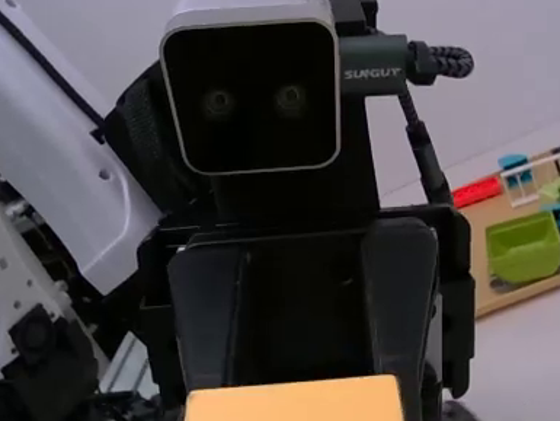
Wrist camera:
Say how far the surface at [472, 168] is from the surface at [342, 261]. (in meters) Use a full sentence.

A straight line from the surface at [472, 168] to the surface at [342, 261] would be 0.708 metres long.

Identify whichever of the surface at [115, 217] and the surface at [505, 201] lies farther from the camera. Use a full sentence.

Of the surface at [115, 217] and the surface at [505, 201], the more distant from the viewpoint is the surface at [505, 201].

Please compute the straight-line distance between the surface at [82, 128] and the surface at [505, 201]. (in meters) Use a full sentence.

The surface at [82, 128] and the surface at [505, 201] sit about 0.538 metres from each other.

